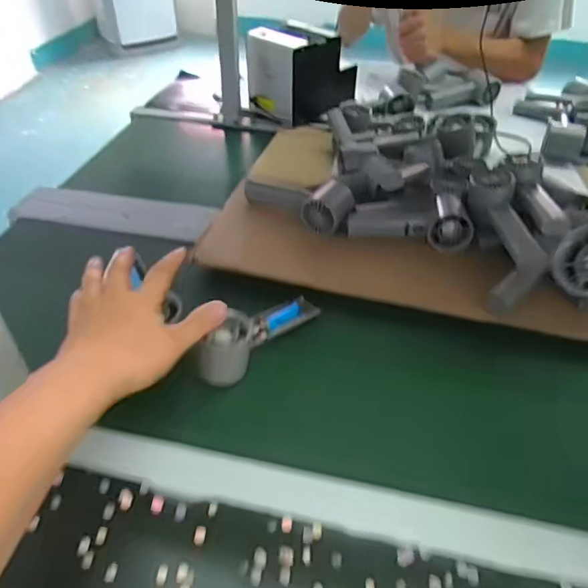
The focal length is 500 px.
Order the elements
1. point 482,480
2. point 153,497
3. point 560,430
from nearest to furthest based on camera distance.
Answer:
point 153,497 → point 560,430 → point 482,480

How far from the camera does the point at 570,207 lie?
68.2cm

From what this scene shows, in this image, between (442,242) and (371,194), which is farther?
(371,194)

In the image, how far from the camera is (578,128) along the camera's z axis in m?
0.864

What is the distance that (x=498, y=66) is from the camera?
1165mm

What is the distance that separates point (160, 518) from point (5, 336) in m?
0.191

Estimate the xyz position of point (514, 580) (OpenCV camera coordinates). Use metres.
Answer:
(0.164, 0.214, 0.376)

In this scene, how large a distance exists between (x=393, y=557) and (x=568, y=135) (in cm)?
79.2

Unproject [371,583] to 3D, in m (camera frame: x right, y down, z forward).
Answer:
(0.057, 0.213, 0.371)

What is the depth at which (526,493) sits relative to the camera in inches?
25.71

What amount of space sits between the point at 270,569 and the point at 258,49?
888 millimetres

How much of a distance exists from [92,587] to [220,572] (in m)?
0.093

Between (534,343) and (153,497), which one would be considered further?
(534,343)

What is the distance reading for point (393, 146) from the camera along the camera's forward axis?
0.863 meters

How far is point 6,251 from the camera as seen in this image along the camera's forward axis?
699 millimetres

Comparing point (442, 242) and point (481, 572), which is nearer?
point (481, 572)

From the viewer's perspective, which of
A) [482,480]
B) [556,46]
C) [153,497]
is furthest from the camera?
[556,46]

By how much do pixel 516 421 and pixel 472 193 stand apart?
0.312m

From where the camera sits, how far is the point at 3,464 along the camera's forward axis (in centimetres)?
29.6

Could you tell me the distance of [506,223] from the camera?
0.625 m

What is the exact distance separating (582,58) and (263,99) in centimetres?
75.9

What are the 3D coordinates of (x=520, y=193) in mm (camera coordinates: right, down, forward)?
(302, -134, 674)

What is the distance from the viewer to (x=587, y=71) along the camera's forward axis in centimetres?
115.7
